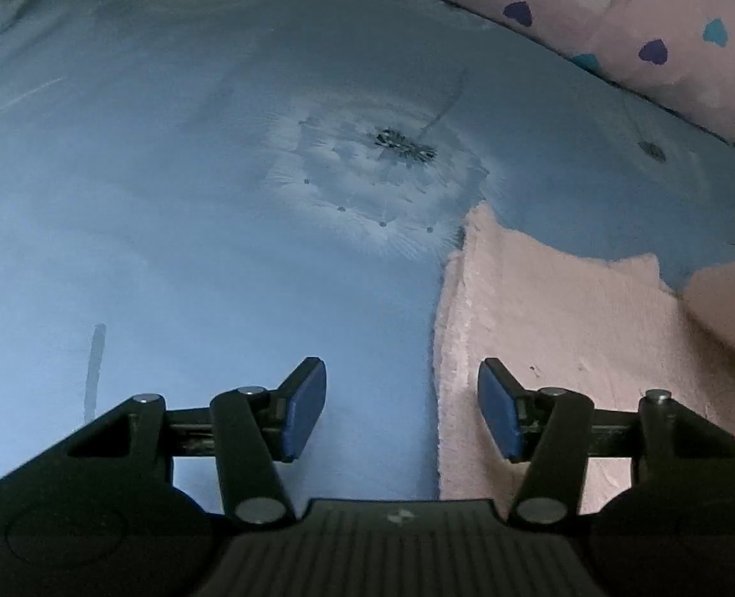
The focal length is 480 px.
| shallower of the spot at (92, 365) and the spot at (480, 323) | the spot at (92, 365) |
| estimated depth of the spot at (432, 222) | 0.287 m |
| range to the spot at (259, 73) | 0.353 m |
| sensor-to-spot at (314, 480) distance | 0.183 m |
